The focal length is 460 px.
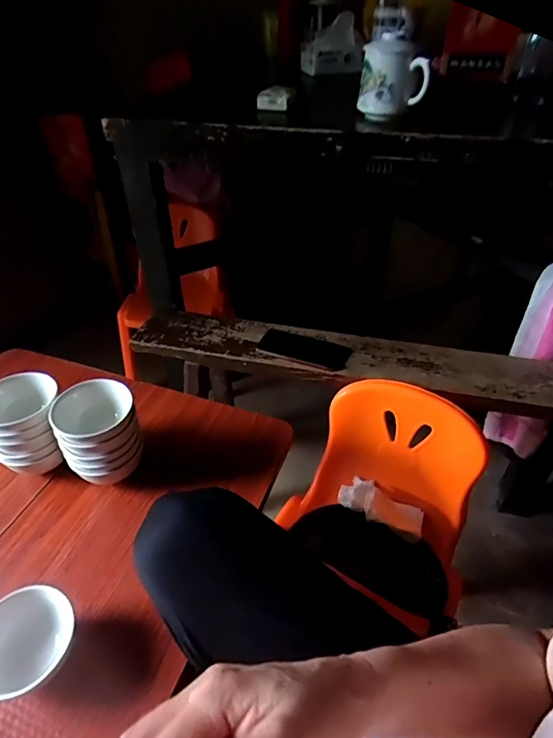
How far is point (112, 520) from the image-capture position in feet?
1.938

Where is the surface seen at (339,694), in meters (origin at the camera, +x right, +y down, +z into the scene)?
(0.032, 0.168, 0.236)

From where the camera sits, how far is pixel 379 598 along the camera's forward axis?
2.486 ft

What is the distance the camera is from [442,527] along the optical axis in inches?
32.65

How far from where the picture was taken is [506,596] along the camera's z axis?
3.483ft

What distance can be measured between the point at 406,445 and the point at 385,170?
468 mm

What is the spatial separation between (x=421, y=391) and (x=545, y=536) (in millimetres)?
644

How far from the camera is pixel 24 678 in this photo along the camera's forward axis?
428 millimetres

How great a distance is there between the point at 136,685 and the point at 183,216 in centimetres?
125.9

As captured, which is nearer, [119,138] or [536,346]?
[119,138]

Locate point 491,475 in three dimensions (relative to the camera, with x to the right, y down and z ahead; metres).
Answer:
(0.606, 0.299, 1.290)

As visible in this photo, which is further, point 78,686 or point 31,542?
point 31,542

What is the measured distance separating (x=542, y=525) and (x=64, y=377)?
1.153 m

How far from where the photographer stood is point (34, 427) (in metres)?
0.570

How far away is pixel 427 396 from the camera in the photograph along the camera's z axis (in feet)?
2.569

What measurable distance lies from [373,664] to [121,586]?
36.2cm

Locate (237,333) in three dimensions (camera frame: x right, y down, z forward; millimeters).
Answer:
(-81, -74, 946)

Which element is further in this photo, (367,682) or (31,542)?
(31,542)

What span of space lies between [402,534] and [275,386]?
664 millimetres

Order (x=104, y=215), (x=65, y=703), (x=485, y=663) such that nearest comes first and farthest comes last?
(x=485, y=663)
(x=65, y=703)
(x=104, y=215)

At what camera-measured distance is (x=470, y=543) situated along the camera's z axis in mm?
1138

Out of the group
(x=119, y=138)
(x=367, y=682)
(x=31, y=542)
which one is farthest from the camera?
(x=119, y=138)

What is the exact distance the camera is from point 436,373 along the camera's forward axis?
0.833 metres
